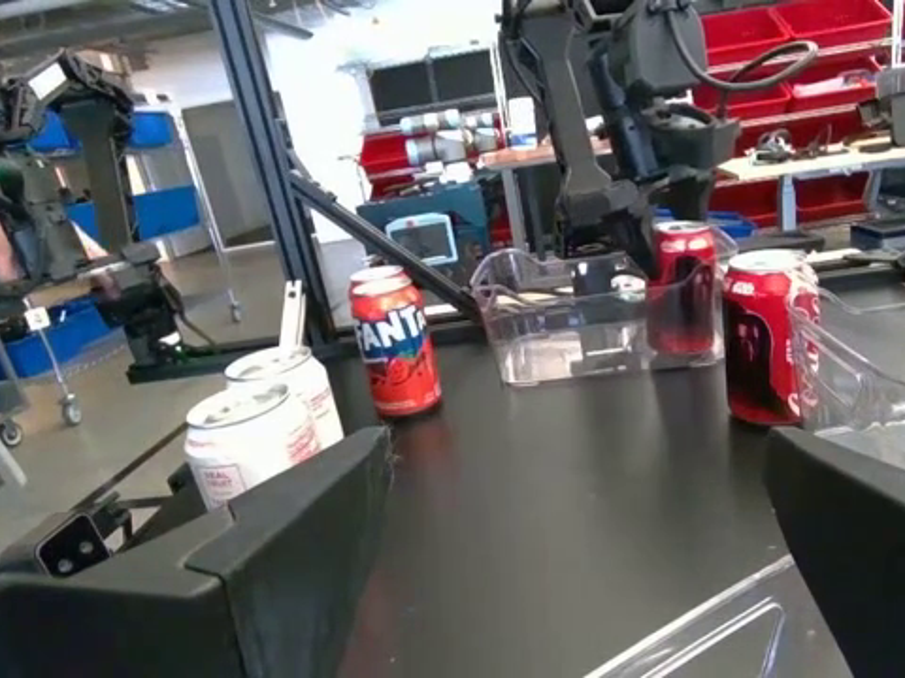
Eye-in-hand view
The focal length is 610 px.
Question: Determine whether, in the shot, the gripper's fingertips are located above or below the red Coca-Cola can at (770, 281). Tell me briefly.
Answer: The gripper's fingertips appear below the red Coca-Cola can at (770, 281) in the shot.

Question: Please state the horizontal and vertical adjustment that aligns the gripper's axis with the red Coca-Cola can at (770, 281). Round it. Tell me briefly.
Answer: Shift 0.16 m to the right and 0.06 m down.

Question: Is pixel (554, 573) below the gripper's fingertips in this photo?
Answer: Yes.

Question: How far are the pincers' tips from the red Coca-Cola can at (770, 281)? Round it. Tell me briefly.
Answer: 0.37 m.

